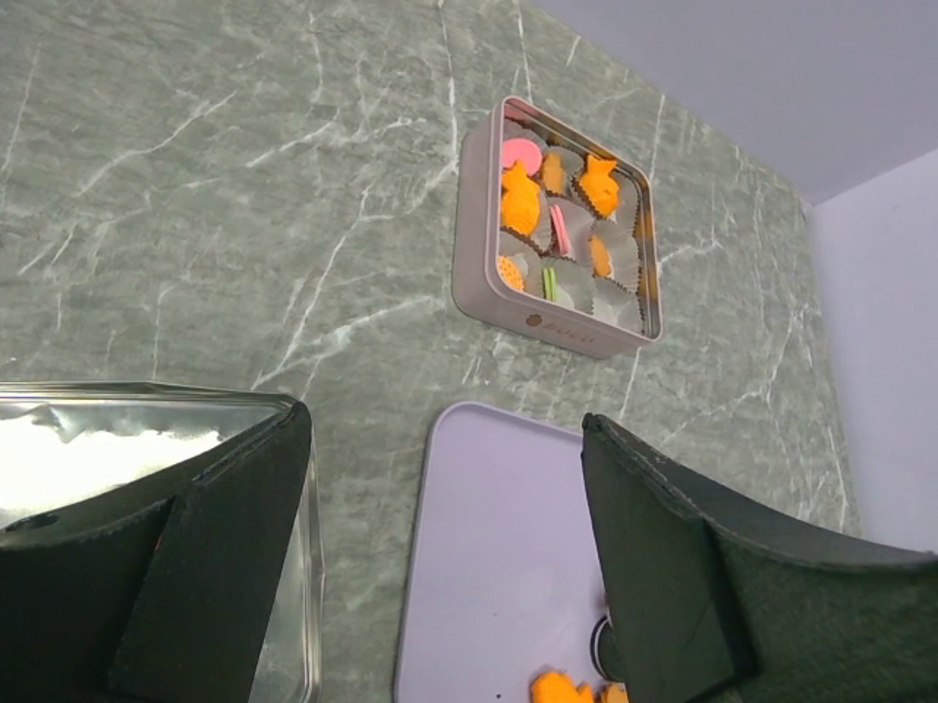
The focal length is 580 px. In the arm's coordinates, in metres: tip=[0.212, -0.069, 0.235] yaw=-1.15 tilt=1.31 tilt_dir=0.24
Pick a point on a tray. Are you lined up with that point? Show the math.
Tray: at (506, 607)
Where the gripper would land, going straight down: (232, 501)
Offset right in the picture: about 0.194 m
Offset up in the picture: about -0.057 m
Picture right, in the arm's axes = (cos(yaw), sin(yaw)) = (cos(-1.15), sin(-1.15)) = (0.408, -0.913)
Picture up, in the arm's axes = (-sin(yaw), cos(yaw)) = (0.913, 0.408)
Move = offset right * picture right + offset up * picture up = 0.194 * (0.408, -0.913) + (-0.057) * (0.913, 0.408) = (0.027, -0.200) m
New position = tip + move = (0.212, -0.069) + (0.027, -0.200) = (0.239, -0.269) m
Length of the move = sqrt(0.027^2 + (-0.200)^2) = 0.202 m
Lined up (within 0.02 m)? 0.202 >= 0.02, so no
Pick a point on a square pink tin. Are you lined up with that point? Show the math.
Square pink tin: at (487, 299)
Where the gripper would land, going straight down: (232, 501)
Offset right in the picture: about 0.152 m
Offset up in the picture: about 0.158 m
Picture right, in the arm's axes = (cos(yaw), sin(yaw)) = (cos(-1.15), sin(-1.15)) = (0.408, -0.913)
Picture up, in the arm's axes = (-sin(yaw), cos(yaw)) = (0.913, 0.408)
Move = offset right * picture right + offset up * picture up = 0.152 * (0.408, -0.913) + 0.158 * (0.913, 0.408) = (0.206, -0.074) m
New position = tip + move = (0.212, -0.069) + (0.206, -0.074) = (0.418, -0.143) m
Length of the move = sqrt(0.206^2 + (-0.074)^2) = 0.219 m
Lined up (within 0.02 m)? 0.219 >= 0.02, so no
